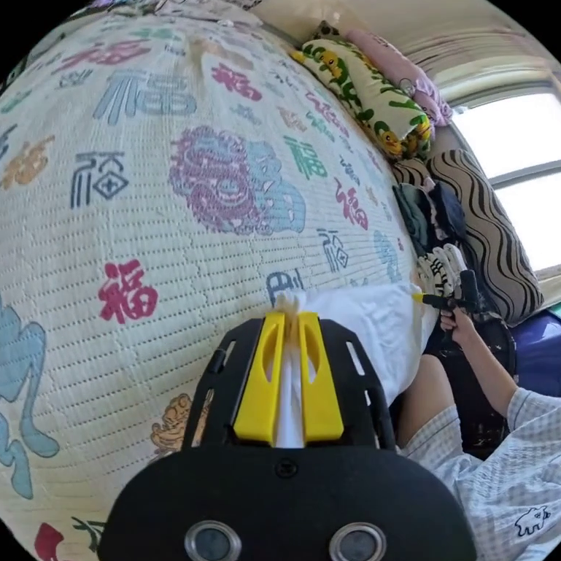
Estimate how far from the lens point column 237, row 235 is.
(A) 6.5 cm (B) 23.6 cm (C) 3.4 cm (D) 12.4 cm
(B)
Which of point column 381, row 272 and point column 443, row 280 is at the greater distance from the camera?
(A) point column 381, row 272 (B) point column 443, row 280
(B)
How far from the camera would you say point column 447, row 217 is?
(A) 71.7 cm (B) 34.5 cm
(A)
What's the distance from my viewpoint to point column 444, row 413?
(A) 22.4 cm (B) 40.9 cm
(B)
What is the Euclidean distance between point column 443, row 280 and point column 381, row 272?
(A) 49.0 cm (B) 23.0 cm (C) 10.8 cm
(A)
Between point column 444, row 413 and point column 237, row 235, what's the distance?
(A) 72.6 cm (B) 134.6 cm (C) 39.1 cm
(A)
